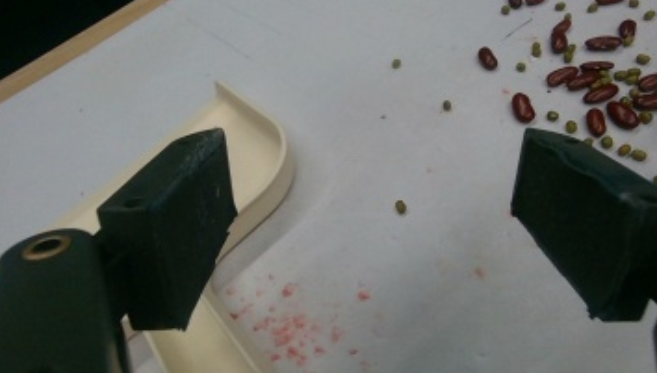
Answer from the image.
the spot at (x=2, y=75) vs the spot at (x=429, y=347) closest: spot at (x=429, y=347)
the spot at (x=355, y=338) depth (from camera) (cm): 15.0
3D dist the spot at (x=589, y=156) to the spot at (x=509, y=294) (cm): 7.4
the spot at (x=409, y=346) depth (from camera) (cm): 14.3
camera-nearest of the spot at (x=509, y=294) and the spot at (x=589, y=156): spot at (x=589, y=156)
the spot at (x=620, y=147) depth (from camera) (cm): 16.0
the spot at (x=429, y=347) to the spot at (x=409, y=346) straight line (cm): 0.7
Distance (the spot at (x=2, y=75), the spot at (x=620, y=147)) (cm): 191.4
